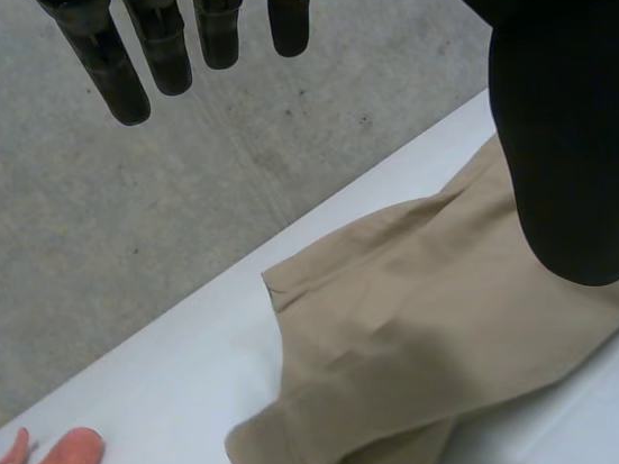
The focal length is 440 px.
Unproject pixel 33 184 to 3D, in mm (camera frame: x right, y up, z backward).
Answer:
(-369, 63, -576)

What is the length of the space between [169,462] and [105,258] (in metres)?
0.384

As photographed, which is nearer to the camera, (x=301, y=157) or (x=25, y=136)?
(x=25, y=136)

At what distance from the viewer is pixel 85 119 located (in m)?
0.590

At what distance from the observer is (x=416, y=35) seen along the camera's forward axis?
0.761 metres

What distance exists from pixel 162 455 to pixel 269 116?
50.1 cm

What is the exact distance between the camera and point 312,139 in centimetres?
71.3

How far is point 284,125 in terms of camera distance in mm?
693

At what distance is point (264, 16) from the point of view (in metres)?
0.661

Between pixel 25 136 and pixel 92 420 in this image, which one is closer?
pixel 92 420

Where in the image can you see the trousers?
(424, 319)

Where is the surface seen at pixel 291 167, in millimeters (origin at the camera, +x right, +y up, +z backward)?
(-29, 103, -705)

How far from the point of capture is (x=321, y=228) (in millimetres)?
594

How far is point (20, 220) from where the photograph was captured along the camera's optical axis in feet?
1.887

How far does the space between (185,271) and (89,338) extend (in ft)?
0.533

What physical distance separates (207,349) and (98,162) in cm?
32.9

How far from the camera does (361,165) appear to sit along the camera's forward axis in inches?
29.49

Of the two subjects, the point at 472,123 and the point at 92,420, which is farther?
the point at 472,123
